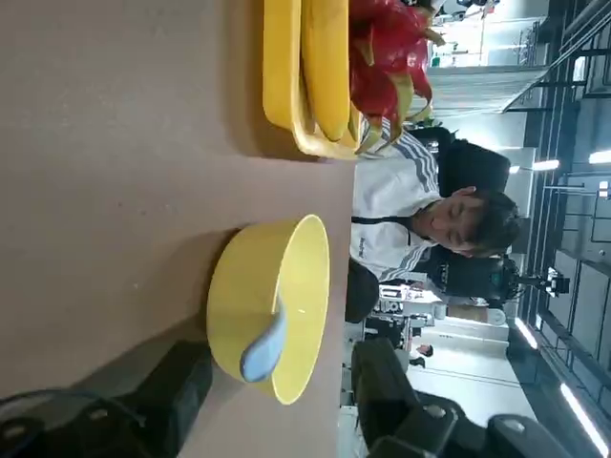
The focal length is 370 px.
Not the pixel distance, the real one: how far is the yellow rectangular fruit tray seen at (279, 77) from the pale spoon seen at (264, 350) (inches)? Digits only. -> 7
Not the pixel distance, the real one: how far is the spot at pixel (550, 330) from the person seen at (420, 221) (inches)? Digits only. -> 233
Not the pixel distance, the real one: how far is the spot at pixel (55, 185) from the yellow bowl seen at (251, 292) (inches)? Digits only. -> 4
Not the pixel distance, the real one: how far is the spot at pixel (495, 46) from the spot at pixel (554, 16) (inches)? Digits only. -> 32
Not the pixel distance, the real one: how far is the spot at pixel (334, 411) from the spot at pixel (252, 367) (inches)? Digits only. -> 22
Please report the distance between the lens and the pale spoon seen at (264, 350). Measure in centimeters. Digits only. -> 15
